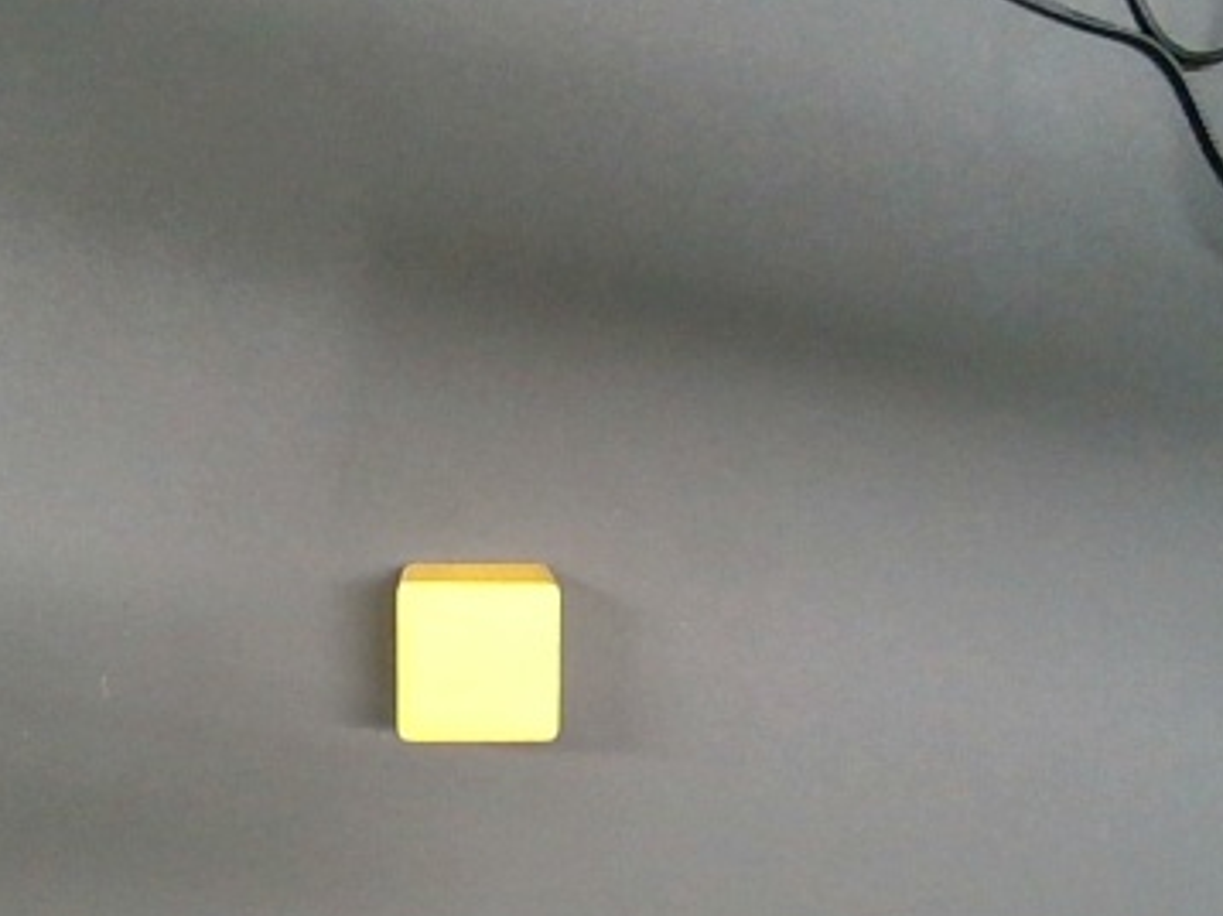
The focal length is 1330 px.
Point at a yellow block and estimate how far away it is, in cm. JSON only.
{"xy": [473, 627], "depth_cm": 40.6}
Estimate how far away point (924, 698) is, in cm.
46.0
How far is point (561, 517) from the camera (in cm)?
45.3
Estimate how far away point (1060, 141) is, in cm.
43.8
